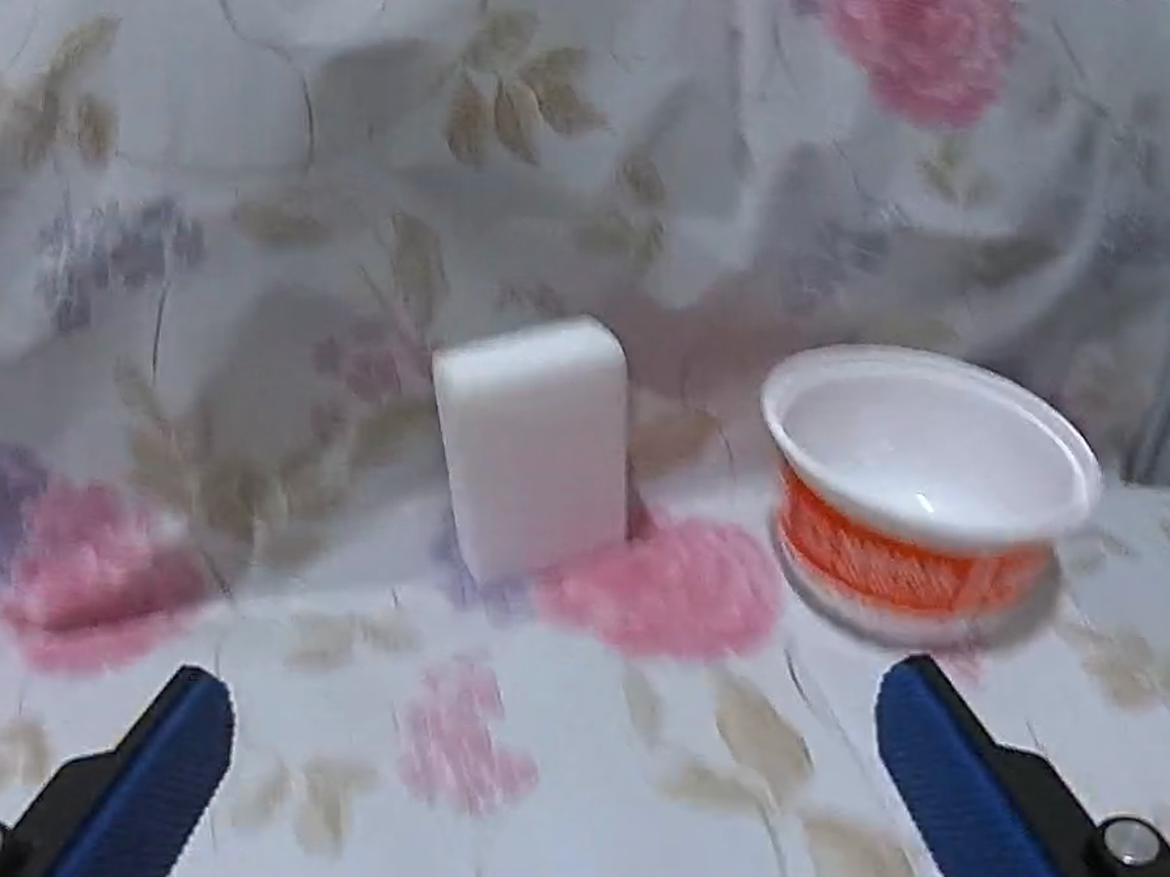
> How much is the width of the white foam block?
(a) 1.1 inches
(b) 1.8 inches
(c) 2.9 inches
c
> From the camera, how far is the paper bowl located at x=935, y=483?
(a) 26.1 inches
(b) 14.1 inches
b
